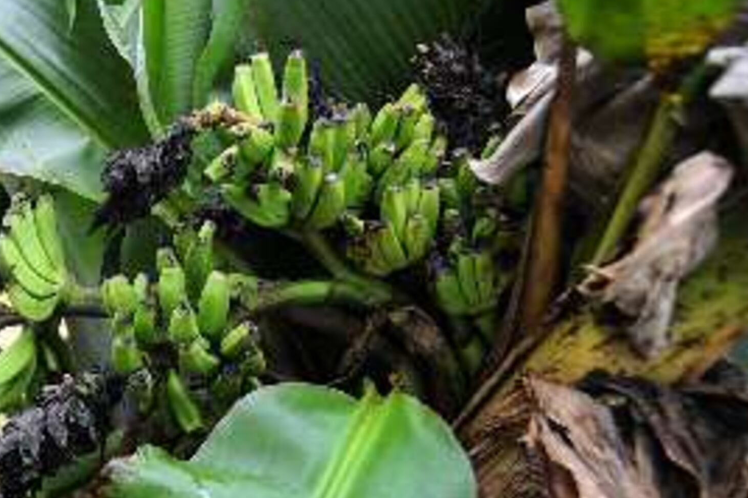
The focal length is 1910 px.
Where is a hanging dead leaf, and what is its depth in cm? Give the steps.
Location: (663, 251)
Endpoints: (629, 339), (713, 154)
Size in the image = √((713 - 629)² + (339 - 154)²) = 203 px
Actual size ≈ 19.3 cm
Distance = focal length · actual size / size in the image = 1910 · 19.3 / 203 = 181.6 cm
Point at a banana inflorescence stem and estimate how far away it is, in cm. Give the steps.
Location: (324, 295)
Endpoints: (246, 305), (397, 292)
Size in the image = √((397 - 246)² + (305 - 292)²) = 152 px
Actual size ≈ 16.9 cm
Distance = focal length · actual size / size in the image = 1910 · 16.9 / 152 = 212.4 cm
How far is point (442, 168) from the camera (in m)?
2.12
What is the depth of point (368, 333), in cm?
214.4
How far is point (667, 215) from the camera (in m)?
1.83
